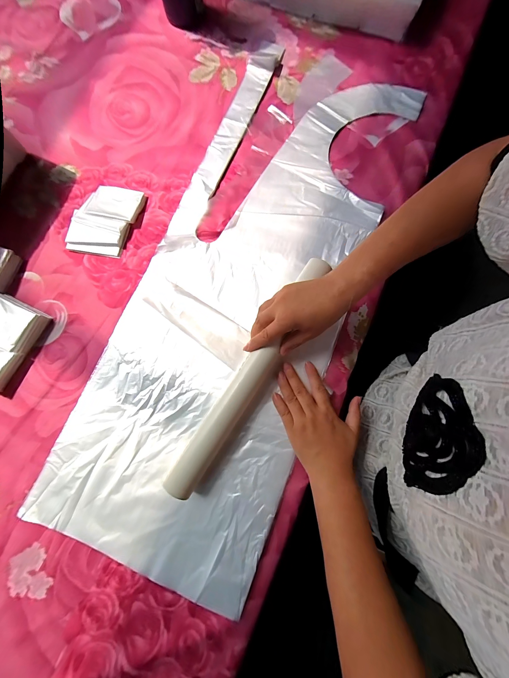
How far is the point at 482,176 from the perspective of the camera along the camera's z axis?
9.80 inches

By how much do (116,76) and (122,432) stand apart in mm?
618

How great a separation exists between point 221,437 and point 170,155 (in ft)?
1.527

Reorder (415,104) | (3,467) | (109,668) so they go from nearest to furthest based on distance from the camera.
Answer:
(109,668)
(3,467)
(415,104)

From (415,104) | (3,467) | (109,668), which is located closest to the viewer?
(109,668)

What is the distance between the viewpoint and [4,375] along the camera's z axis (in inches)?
14.26

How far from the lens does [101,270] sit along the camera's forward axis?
1.299 ft

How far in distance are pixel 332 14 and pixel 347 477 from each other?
767 mm

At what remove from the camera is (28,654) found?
0.969 ft

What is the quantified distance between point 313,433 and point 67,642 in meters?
0.383

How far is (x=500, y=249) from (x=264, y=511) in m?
0.385

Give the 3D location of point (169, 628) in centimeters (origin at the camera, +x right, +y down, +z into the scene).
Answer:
(-10.3, 35.0, 30.4)

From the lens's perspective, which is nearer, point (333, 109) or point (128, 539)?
point (128, 539)

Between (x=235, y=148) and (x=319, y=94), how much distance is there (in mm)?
183

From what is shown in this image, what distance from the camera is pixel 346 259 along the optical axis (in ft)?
0.993

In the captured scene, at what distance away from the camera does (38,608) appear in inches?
12.08

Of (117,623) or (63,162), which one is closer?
(117,623)

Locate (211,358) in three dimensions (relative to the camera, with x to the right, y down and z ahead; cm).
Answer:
(-6.2, 2.8, 36.3)

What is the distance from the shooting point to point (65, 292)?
1.274 ft

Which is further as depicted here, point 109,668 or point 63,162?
point 63,162

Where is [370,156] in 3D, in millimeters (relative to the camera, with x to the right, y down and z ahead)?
(194, -305, 421)

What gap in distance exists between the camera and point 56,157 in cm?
43.5

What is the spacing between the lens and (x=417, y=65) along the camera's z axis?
0.448 m
